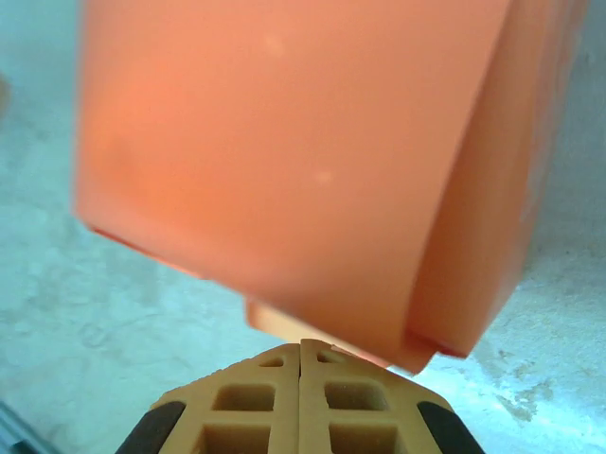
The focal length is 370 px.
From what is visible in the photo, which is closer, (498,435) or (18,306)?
(498,435)

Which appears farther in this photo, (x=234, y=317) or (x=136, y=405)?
(x=136, y=405)

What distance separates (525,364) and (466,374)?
0.021 m

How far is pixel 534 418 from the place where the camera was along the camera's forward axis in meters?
0.127

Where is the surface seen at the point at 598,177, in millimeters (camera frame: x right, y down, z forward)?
(90, -14, 112)

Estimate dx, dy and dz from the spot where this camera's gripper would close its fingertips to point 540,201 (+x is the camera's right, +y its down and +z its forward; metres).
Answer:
(0.077, -0.041, 0.027)

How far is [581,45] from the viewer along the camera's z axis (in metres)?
0.111

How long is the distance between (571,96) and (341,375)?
4.31 inches

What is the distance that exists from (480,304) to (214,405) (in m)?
0.055

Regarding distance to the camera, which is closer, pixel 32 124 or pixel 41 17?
pixel 41 17

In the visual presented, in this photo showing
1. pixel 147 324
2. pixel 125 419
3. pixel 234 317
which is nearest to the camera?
pixel 234 317

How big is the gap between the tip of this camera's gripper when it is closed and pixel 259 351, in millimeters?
111

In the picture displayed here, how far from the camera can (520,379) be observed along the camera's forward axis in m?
0.128

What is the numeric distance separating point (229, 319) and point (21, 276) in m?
0.296

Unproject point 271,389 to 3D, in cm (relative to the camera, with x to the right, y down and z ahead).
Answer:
(-0.6, 3.2, 7.2)

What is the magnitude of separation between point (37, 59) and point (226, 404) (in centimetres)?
36.3

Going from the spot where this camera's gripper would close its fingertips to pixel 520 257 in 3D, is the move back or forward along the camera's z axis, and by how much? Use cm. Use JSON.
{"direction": "forward", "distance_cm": 2.8}

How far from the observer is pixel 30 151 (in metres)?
0.337

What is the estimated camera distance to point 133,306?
0.263m

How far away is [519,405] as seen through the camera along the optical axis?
12.9cm

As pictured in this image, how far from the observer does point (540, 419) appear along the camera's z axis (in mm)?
126

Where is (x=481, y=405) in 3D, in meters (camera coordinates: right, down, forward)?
(0.067, 0.067, 0.137)

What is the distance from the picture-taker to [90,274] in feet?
0.964

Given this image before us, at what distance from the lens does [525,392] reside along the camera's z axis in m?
0.128

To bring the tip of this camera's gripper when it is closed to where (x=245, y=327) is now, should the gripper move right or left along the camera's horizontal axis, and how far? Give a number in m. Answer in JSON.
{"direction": "left", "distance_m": 0.031}

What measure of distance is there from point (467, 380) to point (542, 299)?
0.041 meters

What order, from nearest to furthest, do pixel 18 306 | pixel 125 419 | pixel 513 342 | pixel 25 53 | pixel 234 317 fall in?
1. pixel 513 342
2. pixel 234 317
3. pixel 125 419
4. pixel 25 53
5. pixel 18 306
